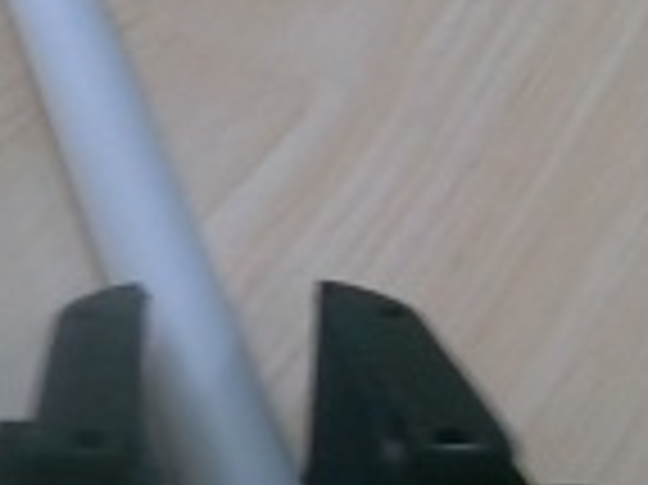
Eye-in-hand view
What is the distance between the camera and pixel column 156, row 65? Report lengths in centimetres. 13.9
Depth to pixel column 296, row 43, please. Report lengths in centimetres. 14.5
Give the pixel coordinates of the rod. column 129, row 192
